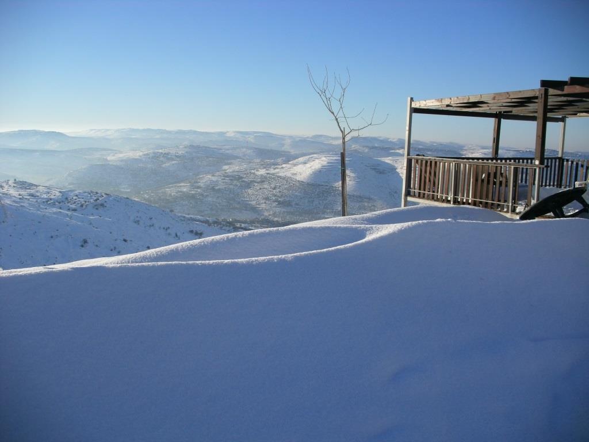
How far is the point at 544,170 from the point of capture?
50.3 feet

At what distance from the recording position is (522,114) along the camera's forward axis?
593 inches

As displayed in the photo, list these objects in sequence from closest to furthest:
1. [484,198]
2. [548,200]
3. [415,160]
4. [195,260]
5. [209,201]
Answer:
[195,260]
[548,200]
[484,198]
[415,160]
[209,201]

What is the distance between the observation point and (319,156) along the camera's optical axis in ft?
206

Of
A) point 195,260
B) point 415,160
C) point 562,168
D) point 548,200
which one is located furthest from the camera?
point 562,168

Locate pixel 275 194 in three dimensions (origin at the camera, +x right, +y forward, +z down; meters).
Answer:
(-1.73, 37.88, -2.40)

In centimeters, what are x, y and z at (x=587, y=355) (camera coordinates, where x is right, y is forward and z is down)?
(220, 317, 101)

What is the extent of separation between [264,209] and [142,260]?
28.0m

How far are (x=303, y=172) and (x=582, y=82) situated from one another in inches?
1676

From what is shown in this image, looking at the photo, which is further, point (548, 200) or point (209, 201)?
point (209, 201)

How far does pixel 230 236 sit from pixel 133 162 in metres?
59.5

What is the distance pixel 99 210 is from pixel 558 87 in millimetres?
17999

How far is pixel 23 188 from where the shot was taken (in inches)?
866

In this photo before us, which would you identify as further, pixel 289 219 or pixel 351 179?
pixel 351 179

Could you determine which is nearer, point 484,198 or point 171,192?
point 484,198

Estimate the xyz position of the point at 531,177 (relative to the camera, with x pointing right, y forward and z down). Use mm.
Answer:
(4840, 8602, -886)

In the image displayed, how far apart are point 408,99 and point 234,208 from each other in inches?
875

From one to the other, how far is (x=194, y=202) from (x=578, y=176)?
87.9 ft

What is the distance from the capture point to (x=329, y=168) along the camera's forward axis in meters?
50.7

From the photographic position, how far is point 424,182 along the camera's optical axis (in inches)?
447

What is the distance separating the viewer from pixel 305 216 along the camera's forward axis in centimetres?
2978

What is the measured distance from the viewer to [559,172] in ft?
48.8

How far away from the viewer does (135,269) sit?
3.54m
